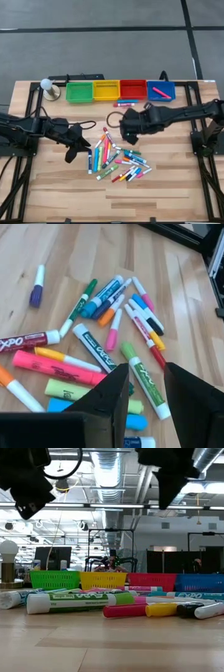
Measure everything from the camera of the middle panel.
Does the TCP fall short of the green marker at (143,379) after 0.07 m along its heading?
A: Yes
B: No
A: Yes
